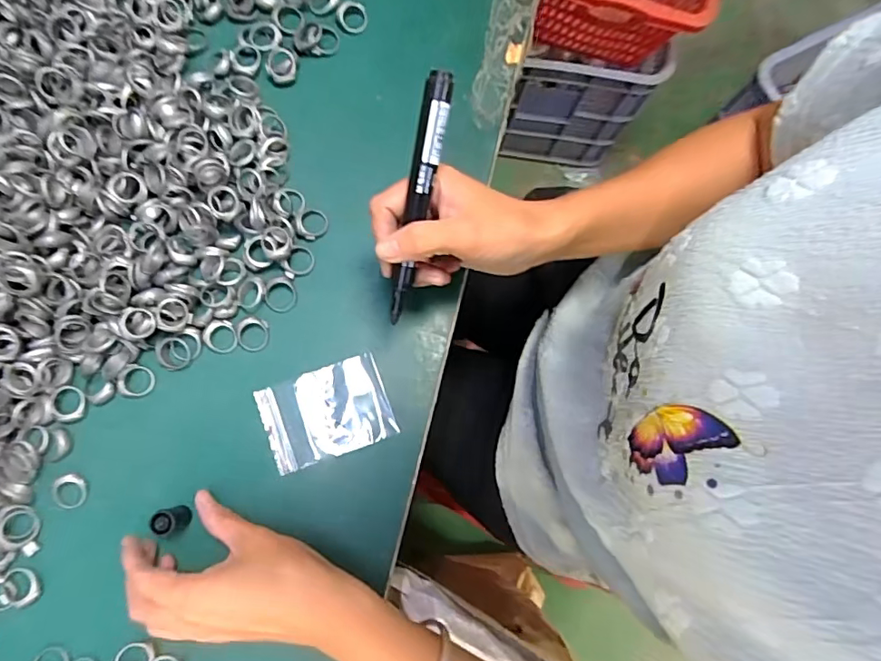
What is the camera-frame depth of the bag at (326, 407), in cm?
35.8
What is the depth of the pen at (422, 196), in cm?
30.2
